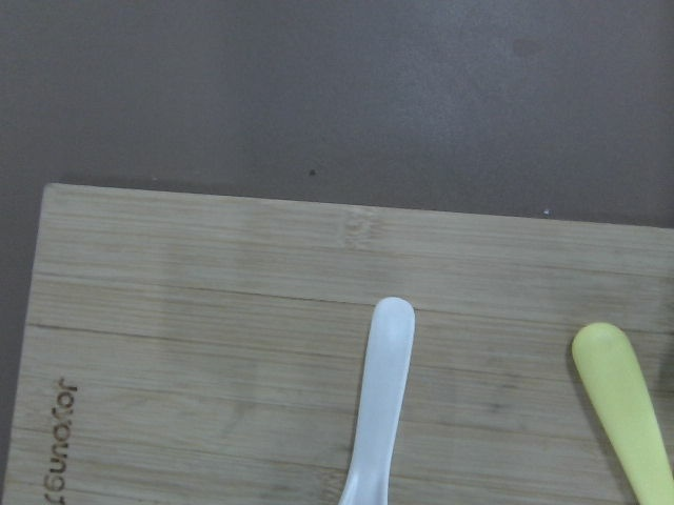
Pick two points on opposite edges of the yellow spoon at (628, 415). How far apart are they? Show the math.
Physical span ≈ 2.1 cm
Opposite edges: (601, 425), (653, 406)
Span in pixels = sqrt((653 - 601)^2 + (425 - 406)^2) = 55 px
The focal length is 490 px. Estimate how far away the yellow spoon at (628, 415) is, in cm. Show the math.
Distance = focal length * physical span / span in pixels = 490 * 2.1 / 55 = 18.7 cm
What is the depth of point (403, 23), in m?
0.228
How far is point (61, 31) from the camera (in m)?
0.241
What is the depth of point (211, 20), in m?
0.236
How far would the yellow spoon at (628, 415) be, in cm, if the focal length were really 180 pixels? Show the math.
Distance = focal length * physical span / span in pixels = 180 * 2.1 / 55 = 6.9 cm
